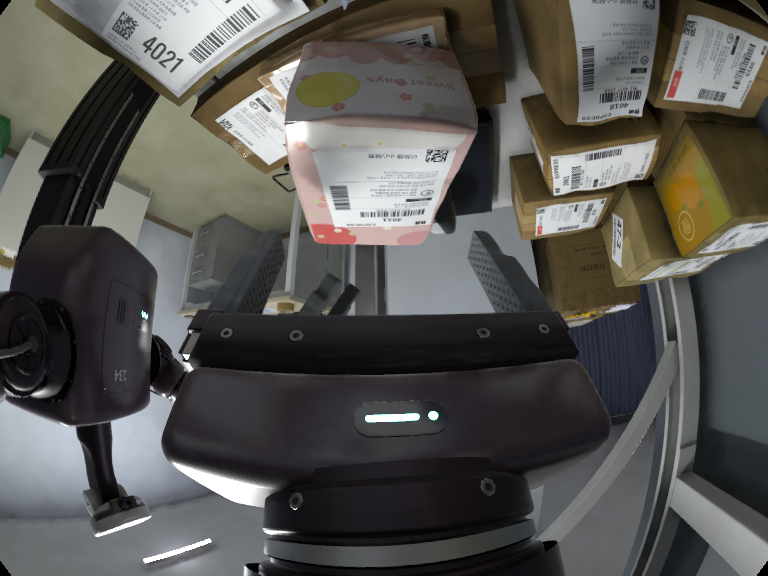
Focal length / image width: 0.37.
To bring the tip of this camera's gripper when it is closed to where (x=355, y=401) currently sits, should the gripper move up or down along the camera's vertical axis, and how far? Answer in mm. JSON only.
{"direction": "down", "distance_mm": 50}

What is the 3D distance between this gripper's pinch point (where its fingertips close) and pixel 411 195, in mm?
43

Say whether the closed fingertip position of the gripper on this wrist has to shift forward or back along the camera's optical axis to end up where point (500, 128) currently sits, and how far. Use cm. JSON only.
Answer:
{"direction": "forward", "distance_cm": 12.2}

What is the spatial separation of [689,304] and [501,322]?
49.3 cm

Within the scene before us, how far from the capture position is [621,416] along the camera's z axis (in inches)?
131.07

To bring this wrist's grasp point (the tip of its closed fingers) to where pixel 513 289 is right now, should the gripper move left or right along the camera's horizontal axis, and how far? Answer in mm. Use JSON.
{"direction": "right", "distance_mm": 59}

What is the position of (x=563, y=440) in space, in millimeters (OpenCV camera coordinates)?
(39, 33, 47)

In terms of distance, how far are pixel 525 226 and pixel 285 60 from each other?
1.189 ft

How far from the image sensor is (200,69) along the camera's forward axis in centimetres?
14.7

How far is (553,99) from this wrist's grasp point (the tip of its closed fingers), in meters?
0.188

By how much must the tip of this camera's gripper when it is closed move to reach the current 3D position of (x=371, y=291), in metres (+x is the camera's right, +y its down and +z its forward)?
(-0.018, 0.032, 0.336)

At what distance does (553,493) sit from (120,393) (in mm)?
3261

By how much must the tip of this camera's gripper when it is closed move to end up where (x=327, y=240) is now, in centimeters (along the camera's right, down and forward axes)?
(-4.7, -1.6, 8.4)

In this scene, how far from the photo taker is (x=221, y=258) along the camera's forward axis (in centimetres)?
206.9

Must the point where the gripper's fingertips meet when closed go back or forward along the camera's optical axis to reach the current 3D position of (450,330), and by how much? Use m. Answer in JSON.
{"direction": "back", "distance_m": 0.087}

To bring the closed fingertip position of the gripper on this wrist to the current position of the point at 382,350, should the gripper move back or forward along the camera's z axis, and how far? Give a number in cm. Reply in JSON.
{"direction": "back", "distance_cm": 9.3}

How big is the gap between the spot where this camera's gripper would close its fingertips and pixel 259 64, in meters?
0.187

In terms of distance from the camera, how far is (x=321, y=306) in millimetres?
343

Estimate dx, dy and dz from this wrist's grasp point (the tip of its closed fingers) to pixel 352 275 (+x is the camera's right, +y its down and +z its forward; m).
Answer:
(-0.238, -0.070, 2.000)

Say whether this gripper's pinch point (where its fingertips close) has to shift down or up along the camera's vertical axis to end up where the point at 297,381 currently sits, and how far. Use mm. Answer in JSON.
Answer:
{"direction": "down", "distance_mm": 47}
